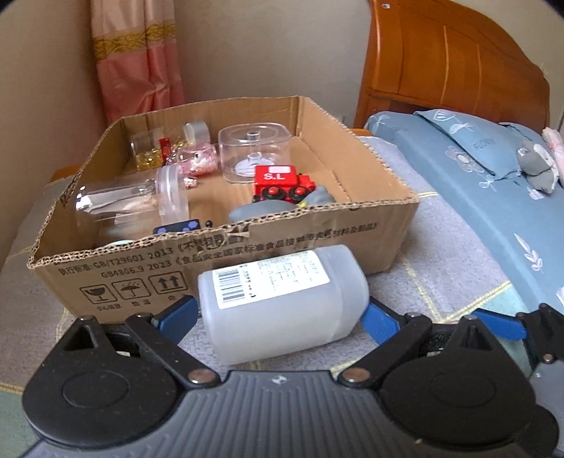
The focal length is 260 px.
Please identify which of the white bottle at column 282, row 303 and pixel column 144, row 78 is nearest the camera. The white bottle at column 282, row 303
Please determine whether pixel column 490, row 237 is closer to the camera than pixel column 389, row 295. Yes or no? No
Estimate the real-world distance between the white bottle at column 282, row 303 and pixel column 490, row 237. About 0.576 metres
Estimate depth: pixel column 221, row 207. About 0.230 metres
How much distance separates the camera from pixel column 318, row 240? About 0.148 metres
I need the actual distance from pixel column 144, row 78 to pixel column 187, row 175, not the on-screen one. About 0.498 metres
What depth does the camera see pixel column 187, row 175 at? About 0.257 metres
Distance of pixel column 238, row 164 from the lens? About 0.249 metres
